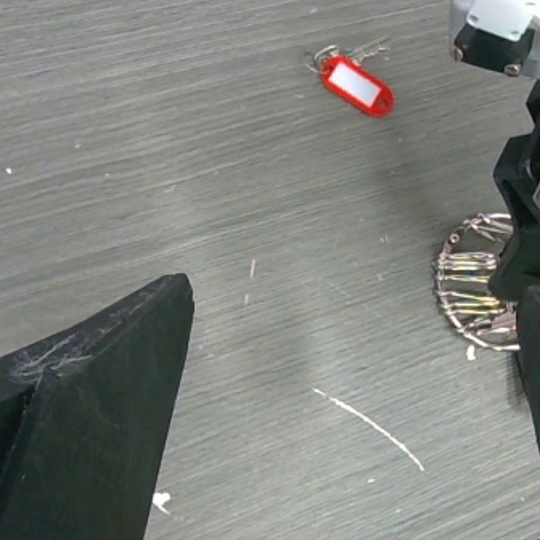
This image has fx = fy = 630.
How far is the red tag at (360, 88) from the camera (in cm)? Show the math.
Real span ≈ 4.9 cm
Edge pixels: (325, 64), (391, 110)
Span in pixels = √((391 − 325)² + (110 − 64)²) = 80 px
Distance = focal length × real span ÷ span in pixels = 630 × 4.9 ÷ 80 = 38.6 cm
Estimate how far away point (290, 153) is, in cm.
37.0
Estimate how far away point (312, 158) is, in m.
0.373
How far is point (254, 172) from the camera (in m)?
0.363
